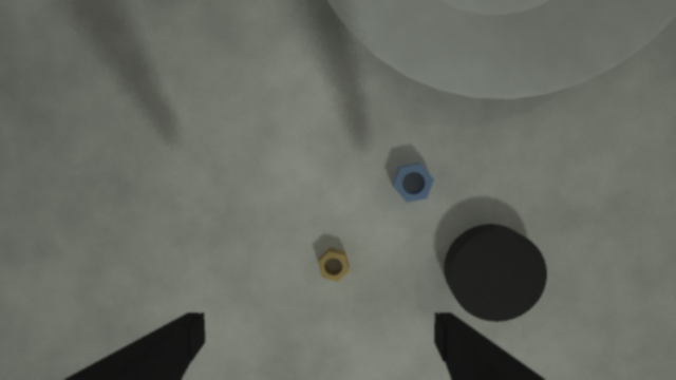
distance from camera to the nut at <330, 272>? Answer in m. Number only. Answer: 0.229
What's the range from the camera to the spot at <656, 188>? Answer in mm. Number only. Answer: 221
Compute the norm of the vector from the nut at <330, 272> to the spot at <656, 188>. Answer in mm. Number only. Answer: 188
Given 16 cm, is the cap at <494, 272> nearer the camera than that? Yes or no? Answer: No.
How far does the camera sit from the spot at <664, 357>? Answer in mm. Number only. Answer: 235
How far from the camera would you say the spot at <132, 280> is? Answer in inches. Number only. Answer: 9.5
